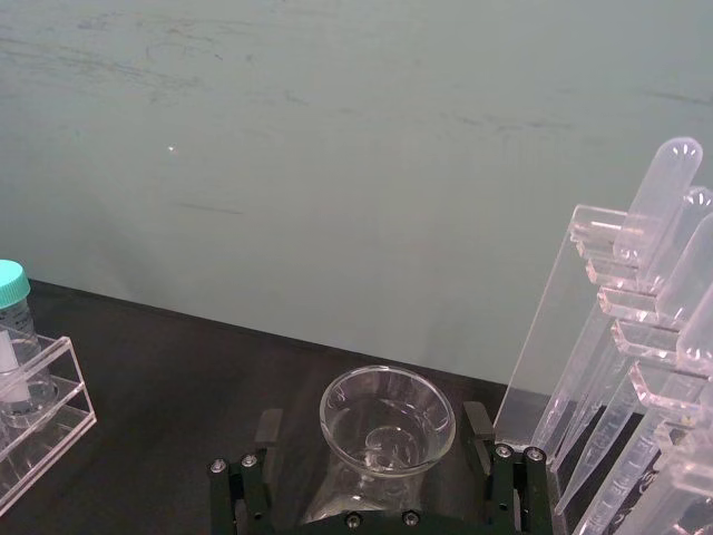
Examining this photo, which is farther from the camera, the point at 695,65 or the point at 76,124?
the point at 76,124

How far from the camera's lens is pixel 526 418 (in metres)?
0.300

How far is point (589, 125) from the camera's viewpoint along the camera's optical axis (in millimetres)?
490

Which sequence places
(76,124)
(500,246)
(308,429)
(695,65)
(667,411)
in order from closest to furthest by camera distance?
(667,411) < (308,429) < (695,65) < (500,246) < (76,124)

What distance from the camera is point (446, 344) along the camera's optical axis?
709 millimetres

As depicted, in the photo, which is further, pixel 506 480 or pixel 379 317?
pixel 379 317

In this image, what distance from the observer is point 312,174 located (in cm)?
60.3

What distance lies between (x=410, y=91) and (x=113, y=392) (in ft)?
1.424

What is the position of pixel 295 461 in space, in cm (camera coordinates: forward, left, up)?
(29.5, 4.0, -13.1)

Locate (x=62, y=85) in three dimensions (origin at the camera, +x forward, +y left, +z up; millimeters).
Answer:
(619, 415, 261)

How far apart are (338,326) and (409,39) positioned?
442 millimetres

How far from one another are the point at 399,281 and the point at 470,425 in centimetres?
51.8

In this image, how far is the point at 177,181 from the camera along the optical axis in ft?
2.159

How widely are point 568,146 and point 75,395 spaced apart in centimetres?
53.4

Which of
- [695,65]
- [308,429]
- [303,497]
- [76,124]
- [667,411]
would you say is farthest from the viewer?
[76,124]

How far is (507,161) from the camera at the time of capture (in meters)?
0.531

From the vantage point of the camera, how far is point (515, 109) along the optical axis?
0.499 m

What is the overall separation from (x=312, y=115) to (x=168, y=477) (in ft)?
1.441

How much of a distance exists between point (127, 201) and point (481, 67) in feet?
1.837

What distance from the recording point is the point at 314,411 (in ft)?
1.083

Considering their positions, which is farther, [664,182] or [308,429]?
[308,429]

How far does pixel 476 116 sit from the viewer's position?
1.682 feet

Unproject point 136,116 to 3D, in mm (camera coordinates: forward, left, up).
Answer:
(619, 310, 217)
